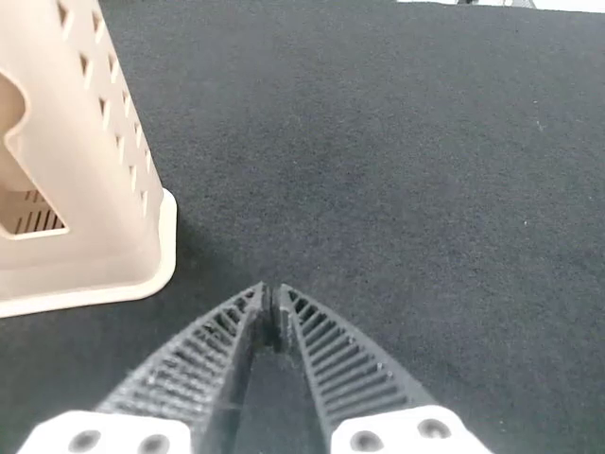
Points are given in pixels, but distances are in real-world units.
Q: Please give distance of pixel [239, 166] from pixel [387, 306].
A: It comes to 0.120m.
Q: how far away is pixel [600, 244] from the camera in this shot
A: That's 0.222m.
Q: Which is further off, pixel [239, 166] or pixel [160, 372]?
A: Pixel [239, 166], by depth.
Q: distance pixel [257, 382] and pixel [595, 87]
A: I'd say 0.300m.
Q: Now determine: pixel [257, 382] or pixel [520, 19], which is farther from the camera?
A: It's pixel [520, 19].
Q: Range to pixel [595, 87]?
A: Maybe 0.298m.
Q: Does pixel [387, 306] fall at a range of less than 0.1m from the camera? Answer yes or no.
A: No.
